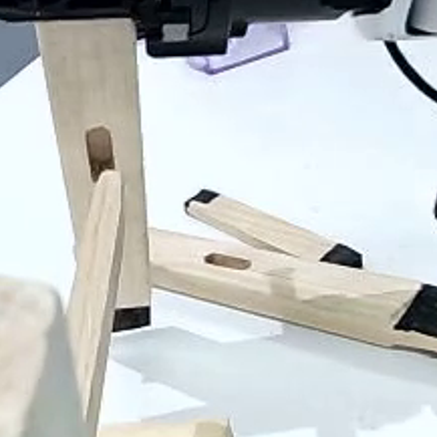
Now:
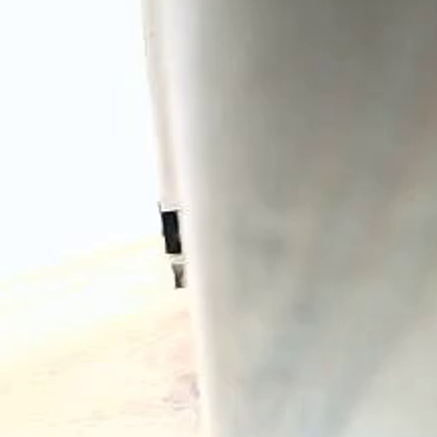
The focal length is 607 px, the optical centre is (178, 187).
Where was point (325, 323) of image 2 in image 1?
out of view
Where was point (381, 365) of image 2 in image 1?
out of view
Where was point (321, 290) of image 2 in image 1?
out of view
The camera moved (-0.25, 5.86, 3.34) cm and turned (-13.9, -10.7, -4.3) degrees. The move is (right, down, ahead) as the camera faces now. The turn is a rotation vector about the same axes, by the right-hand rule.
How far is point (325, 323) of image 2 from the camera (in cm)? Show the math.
Same point in image 1: out of view, so can't triangulate
Depth ≈ 7.3 cm
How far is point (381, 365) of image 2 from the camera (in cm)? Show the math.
Same point in image 1: out of view, so can't triangulate
Depth ≈ 7.3 cm
